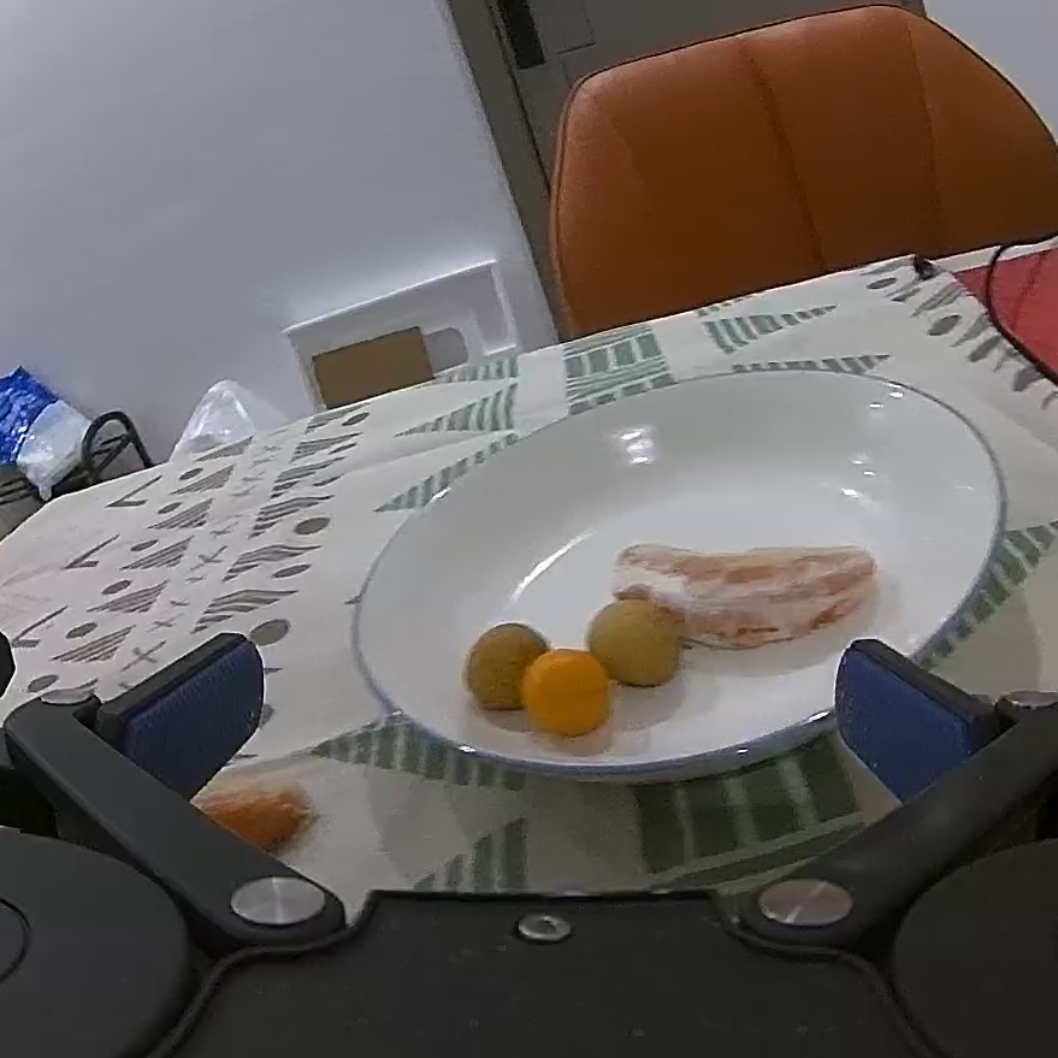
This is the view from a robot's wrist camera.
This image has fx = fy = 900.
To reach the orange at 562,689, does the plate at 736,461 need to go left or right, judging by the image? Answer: Left
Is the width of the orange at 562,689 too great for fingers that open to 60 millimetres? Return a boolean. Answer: False
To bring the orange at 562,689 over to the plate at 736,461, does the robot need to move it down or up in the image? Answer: Up
